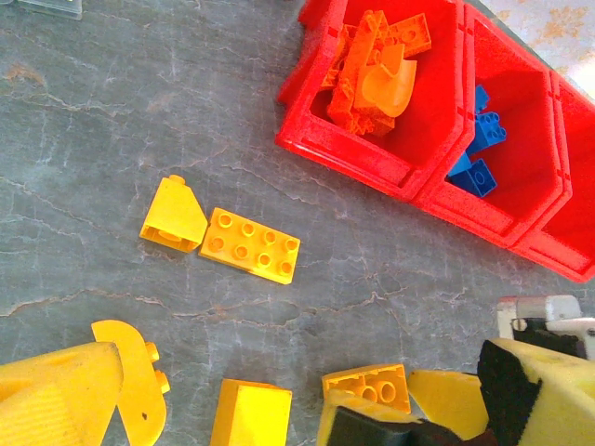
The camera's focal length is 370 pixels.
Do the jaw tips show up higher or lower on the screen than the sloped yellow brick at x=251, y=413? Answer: higher
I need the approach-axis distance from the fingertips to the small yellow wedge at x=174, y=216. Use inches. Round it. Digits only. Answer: 4
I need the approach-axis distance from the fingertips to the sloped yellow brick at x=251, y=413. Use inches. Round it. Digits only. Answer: 2
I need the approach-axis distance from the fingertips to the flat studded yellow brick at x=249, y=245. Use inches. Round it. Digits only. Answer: 5
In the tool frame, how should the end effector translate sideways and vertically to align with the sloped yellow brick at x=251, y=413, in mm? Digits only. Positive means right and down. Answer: (-24, 100)
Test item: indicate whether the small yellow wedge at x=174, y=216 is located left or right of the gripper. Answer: left
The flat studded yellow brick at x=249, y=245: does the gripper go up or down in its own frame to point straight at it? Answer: down
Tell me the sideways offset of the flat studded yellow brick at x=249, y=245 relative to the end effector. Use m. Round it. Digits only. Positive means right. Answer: -0.03
